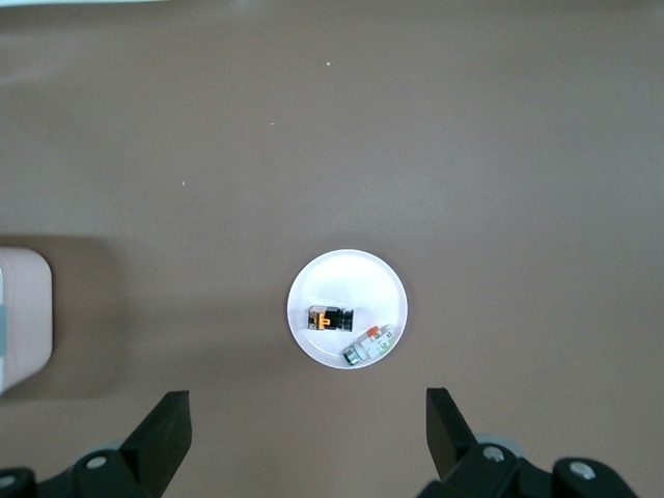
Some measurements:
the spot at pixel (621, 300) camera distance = 64 cm
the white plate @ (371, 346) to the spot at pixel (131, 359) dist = 38 cm
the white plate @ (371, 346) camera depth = 60 cm
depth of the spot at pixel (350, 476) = 64 cm
